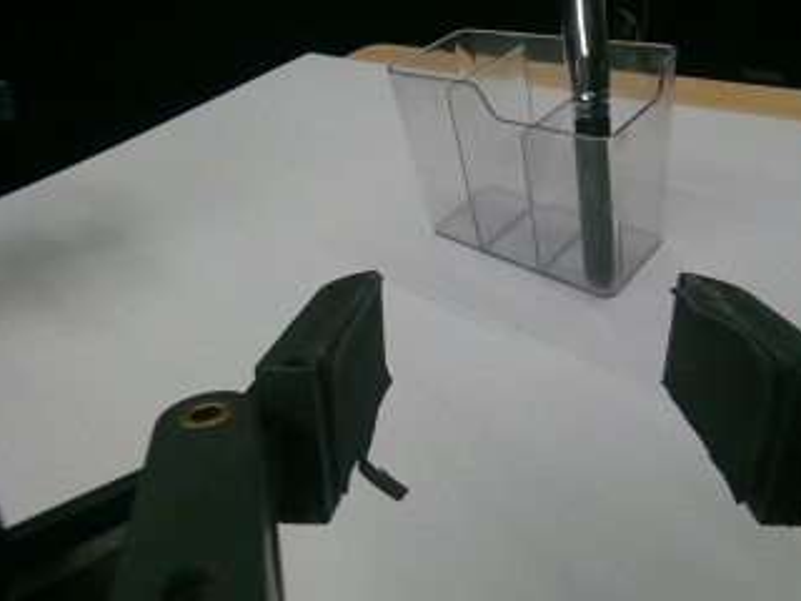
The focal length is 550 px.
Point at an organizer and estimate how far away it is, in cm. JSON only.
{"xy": [536, 156], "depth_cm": 23.7}
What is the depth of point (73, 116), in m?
0.78
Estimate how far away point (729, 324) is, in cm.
8.3
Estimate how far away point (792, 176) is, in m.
0.32
